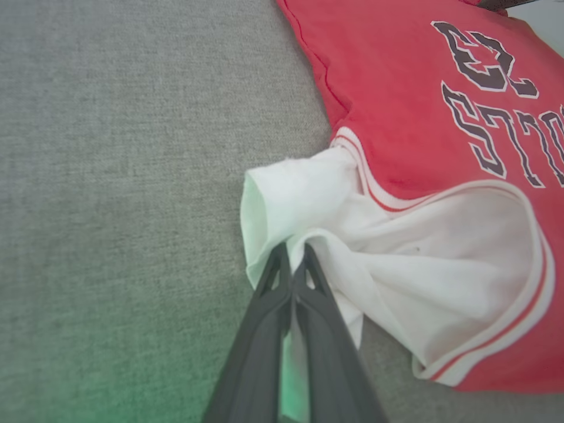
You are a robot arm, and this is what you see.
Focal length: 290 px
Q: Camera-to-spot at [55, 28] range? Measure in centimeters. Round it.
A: Somewhere near 13 centimeters.
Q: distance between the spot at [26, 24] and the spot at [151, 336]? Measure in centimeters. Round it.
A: The distance is about 15 centimeters.
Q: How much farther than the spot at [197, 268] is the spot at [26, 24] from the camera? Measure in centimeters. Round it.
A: The spot at [26, 24] is farther by 3 centimeters.
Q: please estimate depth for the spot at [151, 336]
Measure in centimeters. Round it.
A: That's 9 centimeters.
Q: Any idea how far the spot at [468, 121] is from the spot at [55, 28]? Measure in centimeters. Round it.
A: Around 23 centimeters, point to point.
